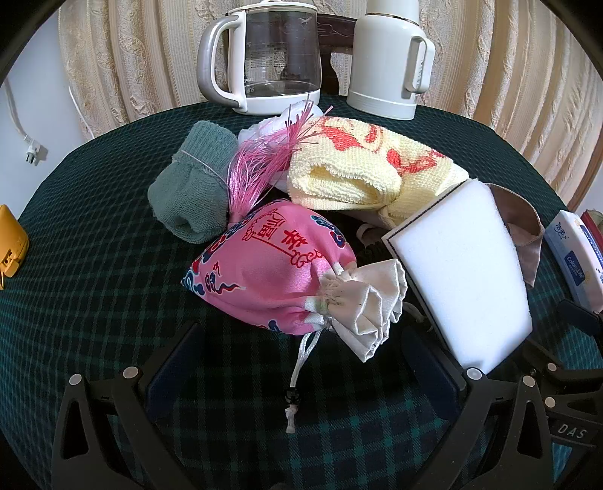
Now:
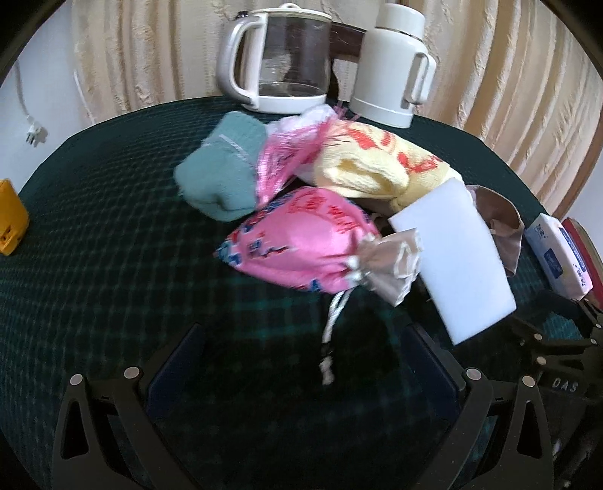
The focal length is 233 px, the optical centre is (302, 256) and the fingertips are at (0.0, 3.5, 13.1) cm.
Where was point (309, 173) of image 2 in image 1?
[285, 183]
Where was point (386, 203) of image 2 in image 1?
[374, 214]
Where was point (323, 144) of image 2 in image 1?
[293, 148]
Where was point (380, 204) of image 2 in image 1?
[368, 214]
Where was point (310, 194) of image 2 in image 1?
[269, 214]
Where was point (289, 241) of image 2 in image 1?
[240, 277]
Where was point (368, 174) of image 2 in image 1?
[346, 181]
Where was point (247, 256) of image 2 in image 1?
[207, 288]
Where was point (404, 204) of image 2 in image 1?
[395, 215]
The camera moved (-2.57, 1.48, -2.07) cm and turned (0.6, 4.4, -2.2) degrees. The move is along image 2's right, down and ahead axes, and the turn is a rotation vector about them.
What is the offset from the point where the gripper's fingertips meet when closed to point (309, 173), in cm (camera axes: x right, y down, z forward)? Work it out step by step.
In image 1: (285, 183)
Lens distortion: small
Corrected for the turn = (285, 183) rotated by (-0.6, -4.4, 2.2) degrees = (270, 184)
Shift in x = 270 − 309 = -39 px
Pixels from centre = 270 − 302 = -32 px
Depth = (focal length × move right − pixels from centre × move ahead) ÷ shift = (233 × (-2.57) − (-32) × (-2.07)) ÷ (-39) = (-598.81 − 66.24) ÷ (-39) = -665.05 ÷ (-39) = 17.1 cm
Right of the camera ≈ 0.6 cm
Down from the camera ≈ -6.3 cm
Offset = (right, down, depth) − fingertips = (0.6, -6.3, 17.1) − (0.0, 3.5, 13.1) = (0.6, -9.8, 4.0) cm
Between the fingers? no
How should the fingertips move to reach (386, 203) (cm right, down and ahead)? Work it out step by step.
In image 1: (374, 214)
Lens distortion: too large to triangulate
Estimated depth ≈ 15.4 cm
Right of the camera ≈ 5.9 cm
Down from the camera ≈ -3.7 cm
Offset = (right, down, depth) − fingertips = (5.9, -3.7, 15.4) − (0.0, 3.5, 13.1) = (5.9, -7.2, 2.3) cm
Between the fingers? no
